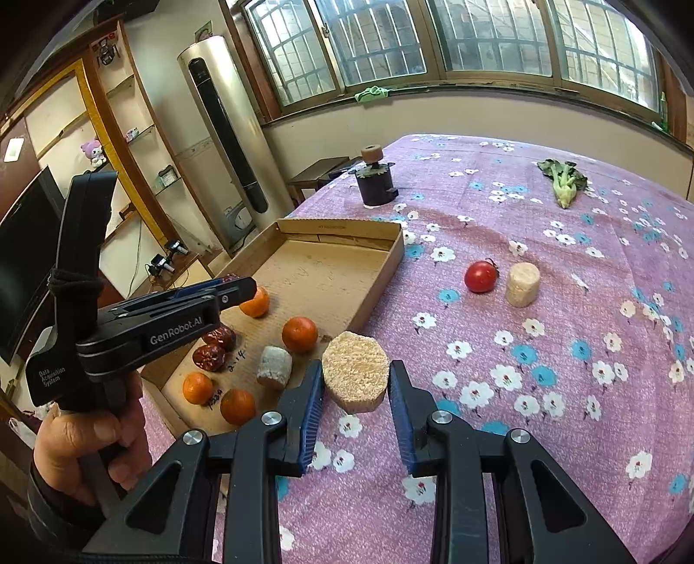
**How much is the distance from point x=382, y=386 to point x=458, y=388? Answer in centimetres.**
11.3

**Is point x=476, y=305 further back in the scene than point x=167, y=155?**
No

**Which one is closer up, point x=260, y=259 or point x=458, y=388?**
point x=458, y=388

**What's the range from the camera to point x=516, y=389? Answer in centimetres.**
16.9

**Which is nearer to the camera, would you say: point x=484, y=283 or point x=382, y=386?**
point x=382, y=386

